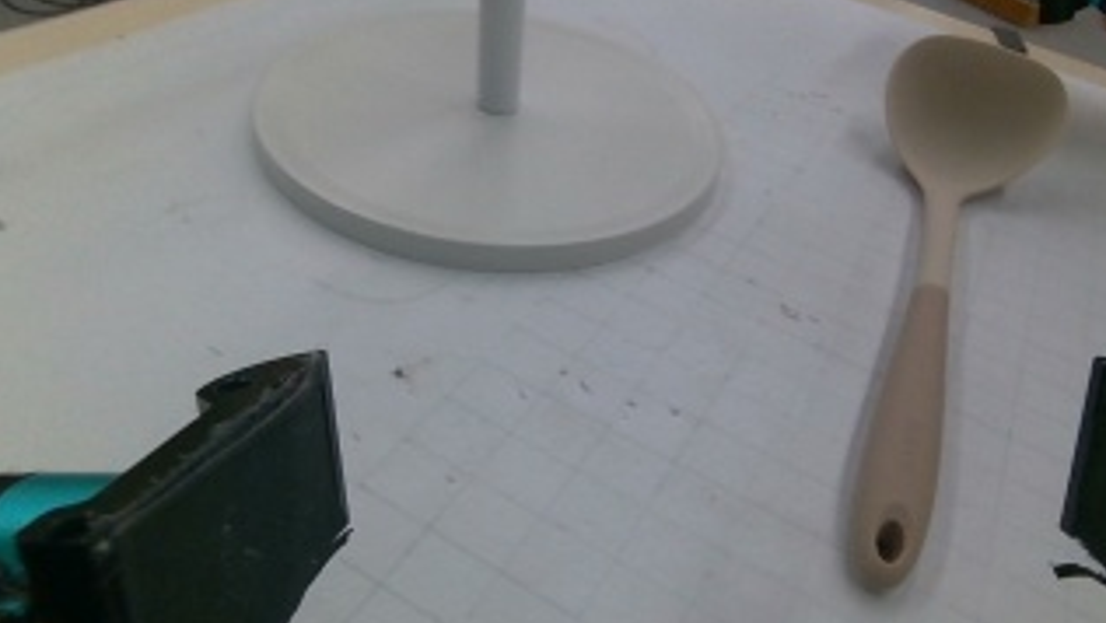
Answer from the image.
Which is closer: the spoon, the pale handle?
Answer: The pale handle.
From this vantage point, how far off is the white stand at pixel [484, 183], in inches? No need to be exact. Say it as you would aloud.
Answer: Twelve inches.
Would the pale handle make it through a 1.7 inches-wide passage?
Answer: Yes.
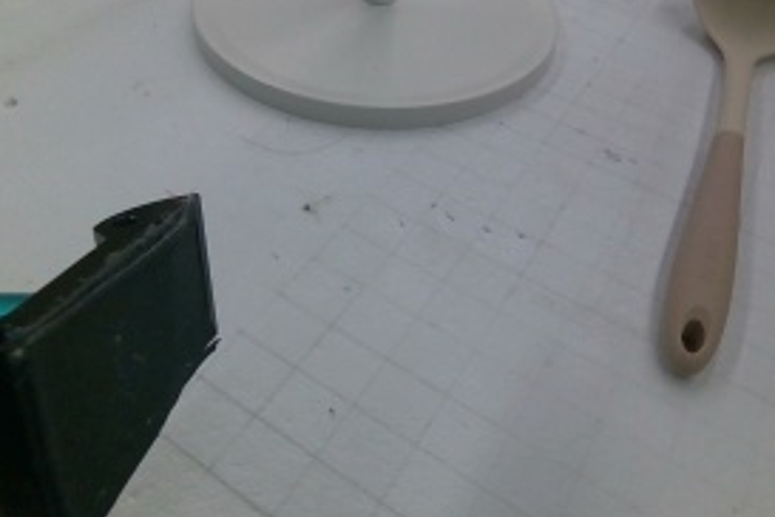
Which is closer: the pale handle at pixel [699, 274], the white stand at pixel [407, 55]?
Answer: The pale handle.
